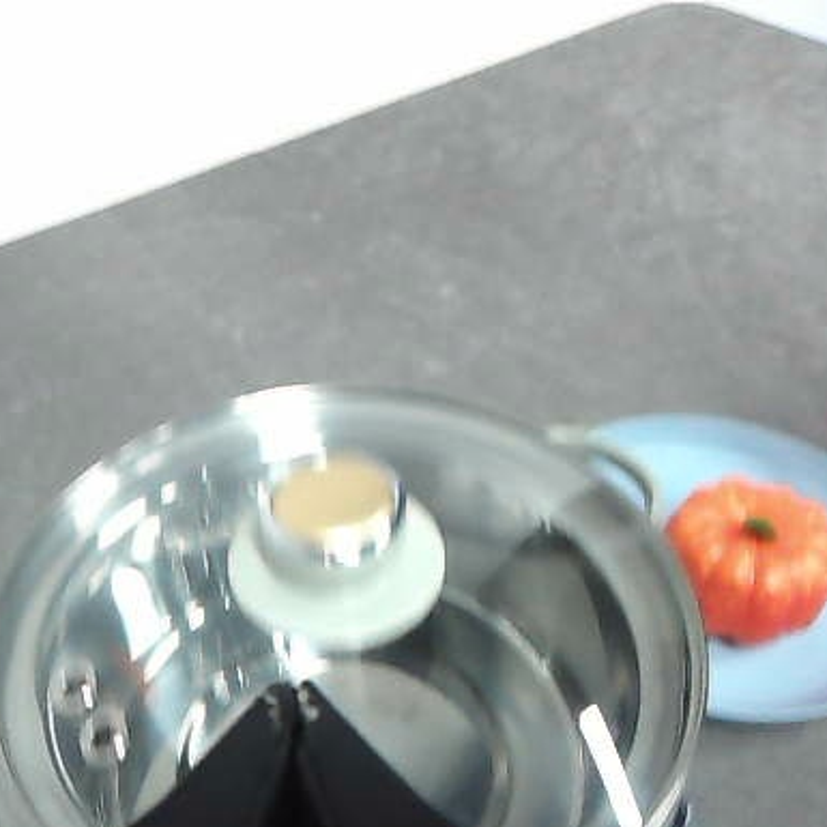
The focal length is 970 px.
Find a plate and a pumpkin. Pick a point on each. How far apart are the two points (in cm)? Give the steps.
Plate: pixel (821, 671), depth ≈ 46.2 cm
Pumpkin: pixel (759, 546), depth ≈ 44.9 cm
Difference in the image plane ≈ 6.9 cm
Depth difference = 46.2 - 44.9 = 1.3 cm
Distance = sqrt(difference in the image plane^2 + depth difference^2) = sqrt(6.9^2 + 1.3^2) = 7.0 cm
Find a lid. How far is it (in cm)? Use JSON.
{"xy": [400, 553], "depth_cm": 29.7}
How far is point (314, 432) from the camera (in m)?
0.41
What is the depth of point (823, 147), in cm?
82.3
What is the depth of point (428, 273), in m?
0.73
